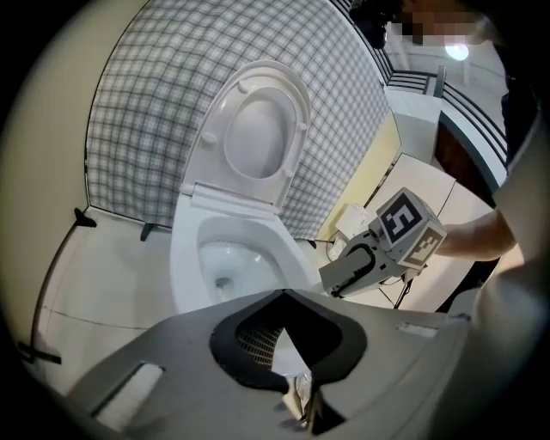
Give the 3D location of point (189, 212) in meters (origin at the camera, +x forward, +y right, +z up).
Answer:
(0.300, -0.226, 0.021)

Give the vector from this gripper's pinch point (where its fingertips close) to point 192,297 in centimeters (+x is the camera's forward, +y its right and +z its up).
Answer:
(4.0, -12.7, -5.6)

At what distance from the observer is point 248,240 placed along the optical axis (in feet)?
1.550

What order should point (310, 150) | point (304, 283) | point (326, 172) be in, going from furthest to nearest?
point (326, 172)
point (310, 150)
point (304, 283)

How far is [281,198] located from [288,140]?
0.234 metres

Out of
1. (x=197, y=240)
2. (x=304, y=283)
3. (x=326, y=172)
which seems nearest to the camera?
(x=197, y=240)

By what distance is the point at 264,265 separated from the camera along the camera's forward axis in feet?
1.573

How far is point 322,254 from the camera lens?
139.8 centimetres

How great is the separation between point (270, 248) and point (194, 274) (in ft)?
0.966

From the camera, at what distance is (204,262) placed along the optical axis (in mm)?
371

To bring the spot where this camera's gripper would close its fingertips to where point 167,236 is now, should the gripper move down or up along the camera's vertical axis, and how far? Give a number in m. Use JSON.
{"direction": "down", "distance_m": 0.042}

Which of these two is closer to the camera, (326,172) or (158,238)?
(158,238)

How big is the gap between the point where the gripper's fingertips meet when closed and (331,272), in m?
0.150

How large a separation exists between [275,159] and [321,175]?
597mm

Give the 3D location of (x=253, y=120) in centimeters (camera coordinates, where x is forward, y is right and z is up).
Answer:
(38.8, -8.0, 35.3)

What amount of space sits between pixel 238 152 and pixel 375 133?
134.4cm

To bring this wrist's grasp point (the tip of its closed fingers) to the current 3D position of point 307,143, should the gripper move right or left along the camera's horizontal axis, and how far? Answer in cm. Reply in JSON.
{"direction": "right", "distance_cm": 18.5}

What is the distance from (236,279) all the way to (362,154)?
1.401 m

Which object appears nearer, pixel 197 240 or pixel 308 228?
pixel 197 240

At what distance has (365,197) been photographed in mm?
1500

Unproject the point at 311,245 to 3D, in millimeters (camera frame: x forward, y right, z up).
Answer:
(1460, 401, -284)

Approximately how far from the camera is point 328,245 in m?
1.594

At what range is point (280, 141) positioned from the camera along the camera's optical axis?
0.471 m

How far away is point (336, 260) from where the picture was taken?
0.228m

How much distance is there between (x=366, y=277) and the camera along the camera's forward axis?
0.173m

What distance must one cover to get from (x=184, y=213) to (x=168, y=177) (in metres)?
0.446

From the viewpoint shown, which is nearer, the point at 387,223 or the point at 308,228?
the point at 387,223
